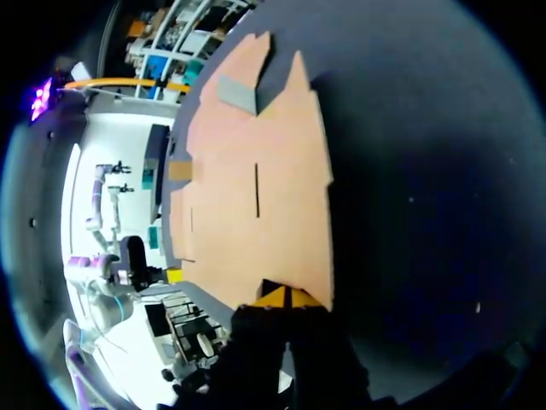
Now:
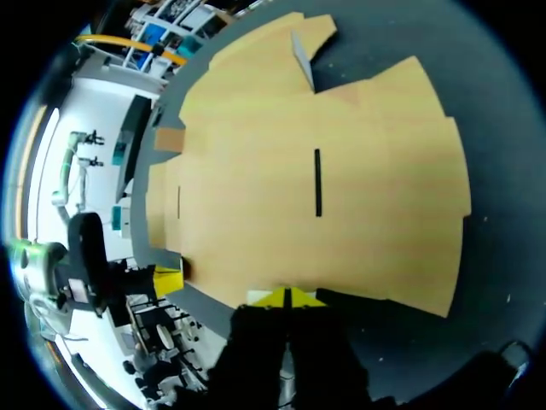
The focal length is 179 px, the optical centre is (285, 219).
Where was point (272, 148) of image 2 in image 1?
[234, 169]
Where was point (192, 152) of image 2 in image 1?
[197, 179]
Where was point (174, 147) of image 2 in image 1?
[185, 176]
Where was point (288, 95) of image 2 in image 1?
[241, 122]
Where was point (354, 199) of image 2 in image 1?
[277, 200]
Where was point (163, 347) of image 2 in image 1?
[203, 355]
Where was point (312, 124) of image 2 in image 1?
[253, 144]
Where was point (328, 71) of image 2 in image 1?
[264, 91]
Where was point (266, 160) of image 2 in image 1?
[231, 179]
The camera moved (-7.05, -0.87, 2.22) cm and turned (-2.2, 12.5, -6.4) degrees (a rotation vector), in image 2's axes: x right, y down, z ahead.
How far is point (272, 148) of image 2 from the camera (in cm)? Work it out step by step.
Match in image 1: (234, 169)
Lens distortion: small
Corrected for the turn = (234, 169) rotated by (2.2, -12.5, 6.4) degrees = (195, 148)
Disparity in x = 195 - 272 = -77 px
Pixels from centre = 195 - 285 = -90 px
Depth = (focal length · move right - pixels from centre · move ahead) / disparity = (179 · (-7.05) - (-90) · 2.22) / (-77) = (-1261.95 - (-199.8)) / (-77) = -1062.15 / (-77) = 13.8 cm
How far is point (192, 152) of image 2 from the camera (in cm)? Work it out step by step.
Match in image 1: (197, 179)
Lens distortion: too large to triangulate
Depth ≈ 20.1 cm
